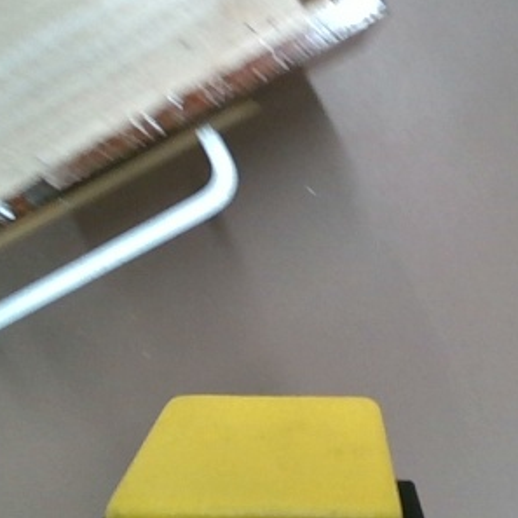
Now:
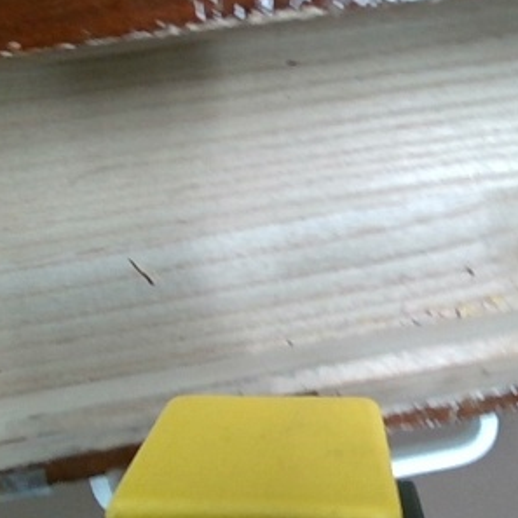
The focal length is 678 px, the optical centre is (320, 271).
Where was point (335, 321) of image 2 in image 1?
[79, 130]
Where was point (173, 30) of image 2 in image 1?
out of view
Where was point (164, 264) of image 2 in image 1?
out of view
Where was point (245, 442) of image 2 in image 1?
moved
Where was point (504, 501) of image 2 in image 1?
[382, 292]
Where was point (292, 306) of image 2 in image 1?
[34, 129]
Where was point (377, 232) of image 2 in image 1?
[86, 36]
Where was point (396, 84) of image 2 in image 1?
out of view
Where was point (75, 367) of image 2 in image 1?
out of view
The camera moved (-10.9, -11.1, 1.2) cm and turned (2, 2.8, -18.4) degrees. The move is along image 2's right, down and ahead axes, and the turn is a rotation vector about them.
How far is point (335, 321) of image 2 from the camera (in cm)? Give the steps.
Same point in image 1: (79, 130)
Lens distortion: small
Corrected for the turn = (79, 130) rotated by (-2, -2.8, 18.4) degrees = (98, 77)
Parallax in y = 77 - 321 = -244 px
Pixels from centre = 77 - 271 = -194 px
Depth = (focal length * move down - pixels from centre * move ahead) / parallax = (678 * (-11.1) - (-194) * 1.2) / (-244) = (-7525.8 - (-232.8)) / (-244) = -7293 / (-244) = 29.9 cm
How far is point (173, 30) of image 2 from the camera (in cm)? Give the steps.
Same point in image 1: out of view, so can't triangulate
Depth ~ 19.7 cm
